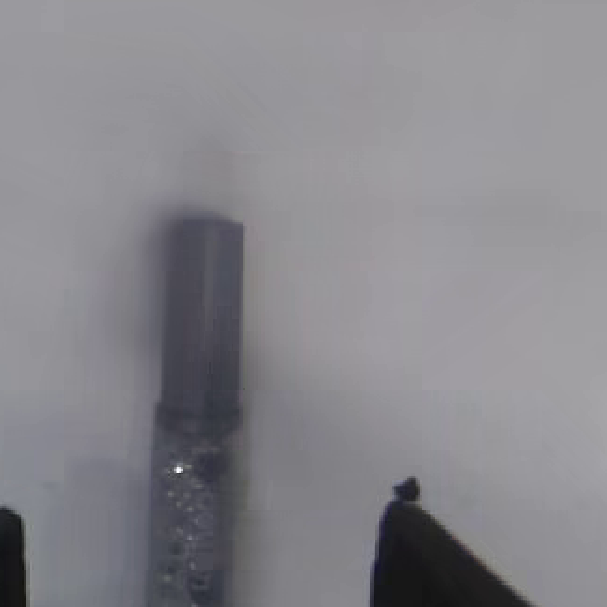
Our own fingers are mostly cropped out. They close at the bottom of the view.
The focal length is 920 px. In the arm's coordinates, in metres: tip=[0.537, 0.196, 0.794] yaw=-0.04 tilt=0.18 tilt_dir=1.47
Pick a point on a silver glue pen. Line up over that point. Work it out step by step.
Silver glue pen: pixel (195, 548)
Spot straight below the gripper: (201, 539)
Offset right in the picture ≈ -0.001 m
Offset up in the picture ≈ -0.001 m
Picture right, in the arm's axes = (cos(yaw), sin(yaw)) = (cos(-0.04), sin(-0.04)) = (0.999, -0.040)
Picture up, in the arm's axes = (-sin(yaw), cos(yaw)) = (0.040, 0.999)
Move = offset right * picture right + offset up * picture up = -0.001 * (0.999, -0.040) + (-0.001) * (0.040, 0.999) = (-0.001, -0.001) m
Target = tip + move = (0.537, 0.196) + (-0.001, -0.001) = (0.536, 0.195) m
Distance to move = sqrt((-0.001)^2 + (-0.001)^2) = 0.001 m
Lined up to begin with (within 0.02 m)? 0.001 < 0.02, so yes
